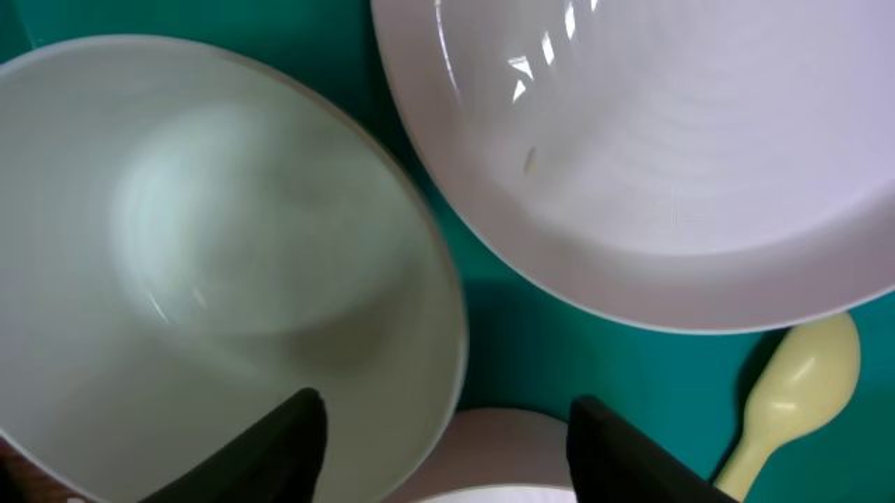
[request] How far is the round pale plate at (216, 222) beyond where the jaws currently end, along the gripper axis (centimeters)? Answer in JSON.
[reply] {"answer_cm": 5.7}
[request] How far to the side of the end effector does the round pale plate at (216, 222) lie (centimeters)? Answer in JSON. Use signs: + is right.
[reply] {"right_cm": -7.0}
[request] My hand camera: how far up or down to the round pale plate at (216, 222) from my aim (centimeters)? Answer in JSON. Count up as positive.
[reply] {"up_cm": 2.0}
